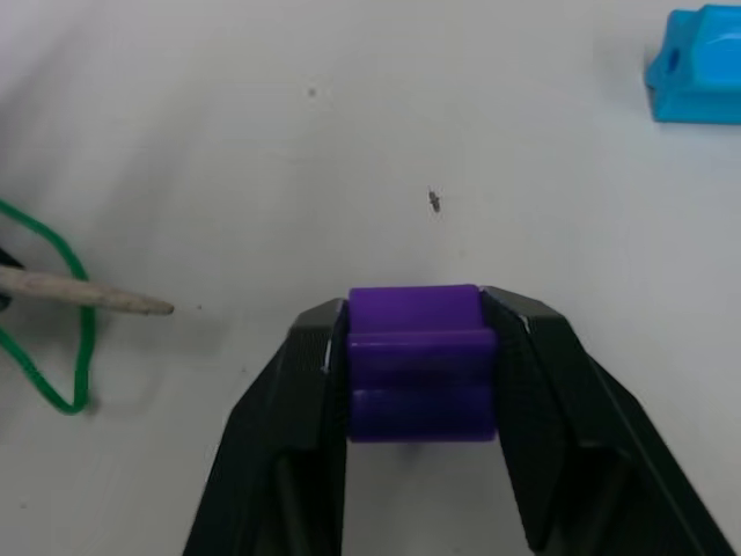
depth from camera for the purple block
Report lengths in centimeters. A rough figure will do. 8cm
